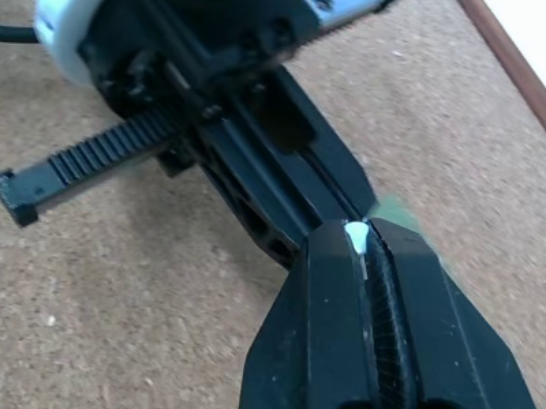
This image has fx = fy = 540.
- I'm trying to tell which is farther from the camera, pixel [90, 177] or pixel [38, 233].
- Pixel [38, 233].
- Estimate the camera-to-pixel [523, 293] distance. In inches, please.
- 8.3in.
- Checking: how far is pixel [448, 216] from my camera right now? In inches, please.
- 8.8in.
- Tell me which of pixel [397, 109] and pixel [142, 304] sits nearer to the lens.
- Pixel [142, 304].
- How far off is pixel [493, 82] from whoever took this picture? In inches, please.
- 11.0in.
